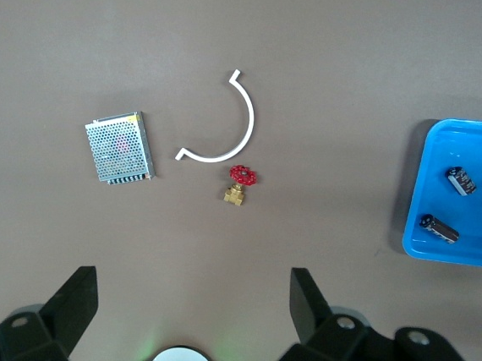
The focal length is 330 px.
Question: In image pixels, stepping by dx = x of the white curved strip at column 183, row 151 minus x of the dark electrolytic capacitor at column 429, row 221 moves you which way, right or left?
Answer: left

Question: In normalised coordinates running from -1 at the left edge to +1 at the right edge, is the dark electrolytic capacitor's horizontal coordinate negative or positive?
Answer: positive

